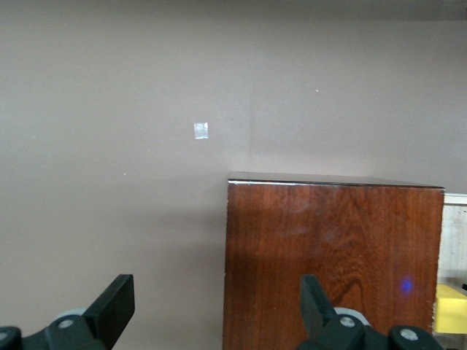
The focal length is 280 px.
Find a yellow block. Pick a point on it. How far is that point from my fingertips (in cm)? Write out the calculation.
Where the fingertips would meet: at (218, 285), depth ~ 16.4 cm
Yellow block: at (451, 302), depth ~ 38.3 cm
Ahead = object depth - fingertip depth = 38.3 - 16.4 = 21.9 cm
Right of the fingertips ~ 30.5 cm
Down from the fingertips ~ 10.7 cm
Distance = sqrt(ahead**2 + right**2 + down**2) = sqrt(21.9**2 + 30.5**2 + 10.7**2) = 39.0 cm
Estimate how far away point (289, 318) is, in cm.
33.8
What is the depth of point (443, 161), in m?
0.539
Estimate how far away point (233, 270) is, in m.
0.334
